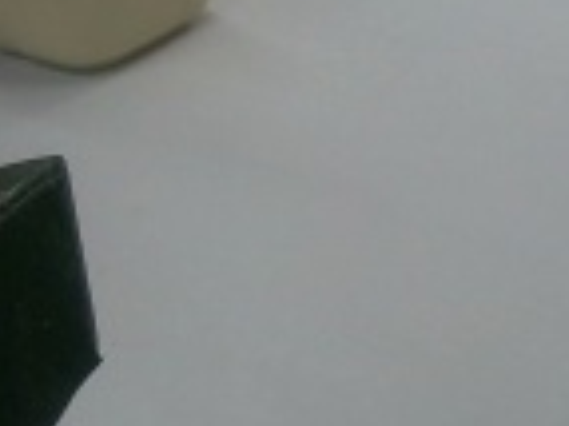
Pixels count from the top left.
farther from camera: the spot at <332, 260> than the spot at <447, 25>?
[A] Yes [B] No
[B]
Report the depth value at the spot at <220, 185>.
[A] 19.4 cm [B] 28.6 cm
[B]
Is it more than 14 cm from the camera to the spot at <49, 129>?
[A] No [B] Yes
[B]
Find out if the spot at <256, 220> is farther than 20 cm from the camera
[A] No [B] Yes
[B]
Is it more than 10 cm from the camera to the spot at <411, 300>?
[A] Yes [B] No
[A]
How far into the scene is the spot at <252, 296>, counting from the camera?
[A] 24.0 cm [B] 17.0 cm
[A]
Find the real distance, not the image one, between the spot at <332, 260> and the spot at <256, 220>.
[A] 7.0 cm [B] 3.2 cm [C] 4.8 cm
[B]
